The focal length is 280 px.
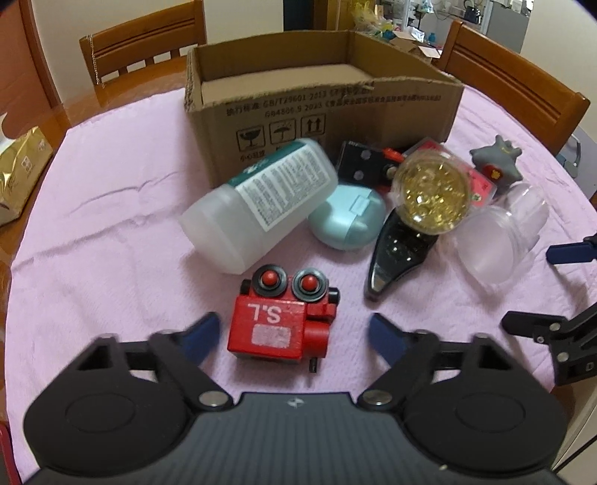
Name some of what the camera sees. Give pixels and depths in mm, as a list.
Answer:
- cardboard box [321, 111]: 187 mm
- table [112, 223]: 197 mm
- red toy engine [282, 325]: 130 mm
- pale blue case [347, 216]: 175 mm

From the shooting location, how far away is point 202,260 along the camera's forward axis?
7.07 inches

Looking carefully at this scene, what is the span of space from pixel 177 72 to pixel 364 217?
0.461 metres

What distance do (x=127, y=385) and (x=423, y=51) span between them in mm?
3409

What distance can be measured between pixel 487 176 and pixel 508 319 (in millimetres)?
139

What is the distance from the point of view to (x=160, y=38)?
22.01 inches

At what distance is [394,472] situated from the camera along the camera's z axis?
36 millimetres

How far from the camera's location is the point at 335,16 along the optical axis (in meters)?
2.631

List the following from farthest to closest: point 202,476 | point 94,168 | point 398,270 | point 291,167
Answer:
point 94,168
point 398,270
point 291,167
point 202,476

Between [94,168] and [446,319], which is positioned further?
[94,168]

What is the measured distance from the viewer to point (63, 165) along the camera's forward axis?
0.255 meters

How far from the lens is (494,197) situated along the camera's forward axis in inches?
8.12

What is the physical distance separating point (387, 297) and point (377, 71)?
32.7cm

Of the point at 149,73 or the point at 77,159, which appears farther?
the point at 149,73

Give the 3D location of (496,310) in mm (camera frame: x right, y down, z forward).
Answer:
(146, 43, 159)

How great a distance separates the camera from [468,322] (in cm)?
15.5

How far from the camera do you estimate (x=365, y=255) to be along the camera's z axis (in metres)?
0.184

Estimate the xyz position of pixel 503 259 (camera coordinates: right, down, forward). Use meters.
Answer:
(0.136, 0.006, 0.145)
